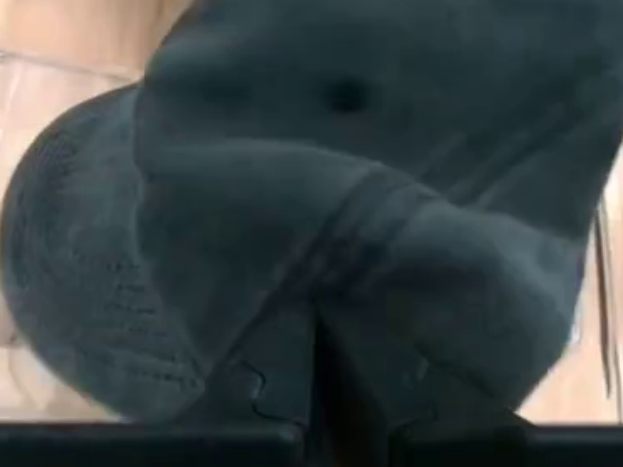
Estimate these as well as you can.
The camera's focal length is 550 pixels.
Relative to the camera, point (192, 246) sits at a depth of 10 centimetres.
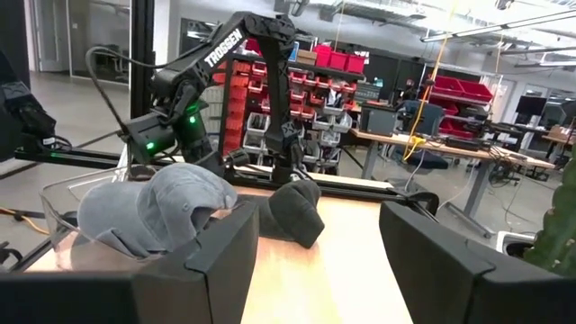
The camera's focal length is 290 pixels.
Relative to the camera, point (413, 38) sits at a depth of 492 centimetres.
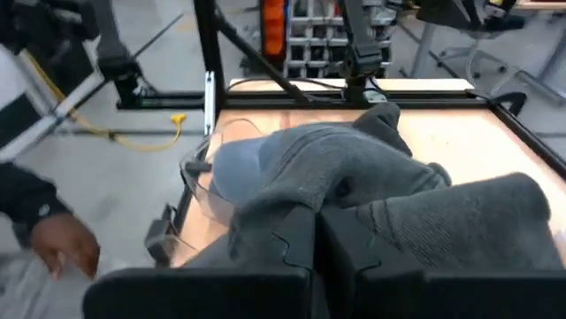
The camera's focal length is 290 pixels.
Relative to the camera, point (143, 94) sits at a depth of 77 centimetres.
